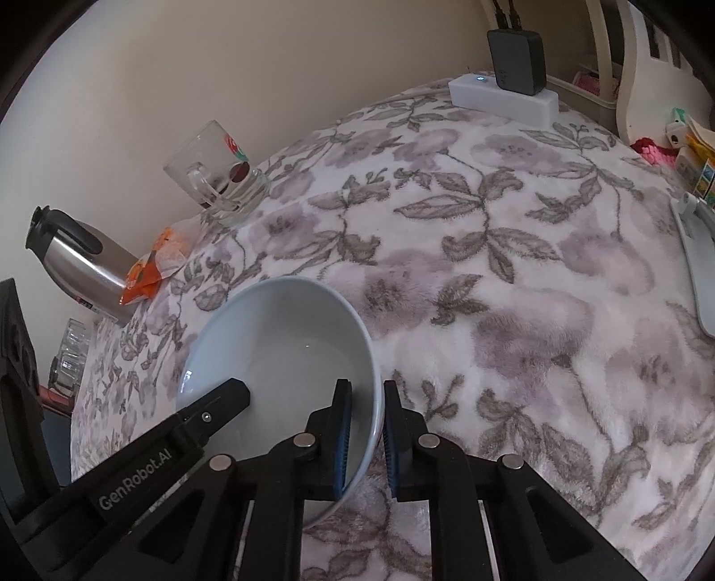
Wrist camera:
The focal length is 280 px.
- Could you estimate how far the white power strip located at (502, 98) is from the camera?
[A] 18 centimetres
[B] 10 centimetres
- A
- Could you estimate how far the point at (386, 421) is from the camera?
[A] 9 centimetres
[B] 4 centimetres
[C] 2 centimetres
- A
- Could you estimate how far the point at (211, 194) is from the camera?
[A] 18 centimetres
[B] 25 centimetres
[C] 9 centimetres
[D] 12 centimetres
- B
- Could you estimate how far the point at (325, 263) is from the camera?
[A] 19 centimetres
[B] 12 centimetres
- A
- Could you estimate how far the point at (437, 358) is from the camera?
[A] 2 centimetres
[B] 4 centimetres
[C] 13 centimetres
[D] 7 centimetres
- C
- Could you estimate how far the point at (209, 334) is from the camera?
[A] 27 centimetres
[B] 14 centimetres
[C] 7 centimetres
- B
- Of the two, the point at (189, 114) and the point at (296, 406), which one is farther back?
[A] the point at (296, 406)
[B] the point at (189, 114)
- B
